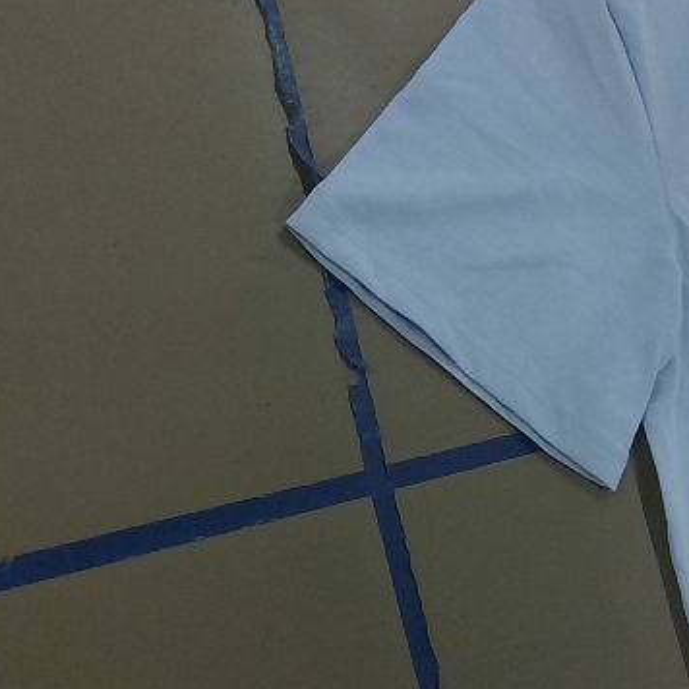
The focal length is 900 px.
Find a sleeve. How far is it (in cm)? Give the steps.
Pixel: (494, 217)
Endpoints: (420, 70), (679, 286)
Span in pixels = sqrt((679 - 420)^2 + (286 - 70)^2) = 337 px
Real span ≈ 15.8 cm
Depth = focal length * real span / span in pixels = 900 * 15.8 / 337 = 42.2 cm
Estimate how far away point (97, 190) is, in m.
0.323
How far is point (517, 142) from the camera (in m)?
0.410
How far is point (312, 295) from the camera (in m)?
0.352
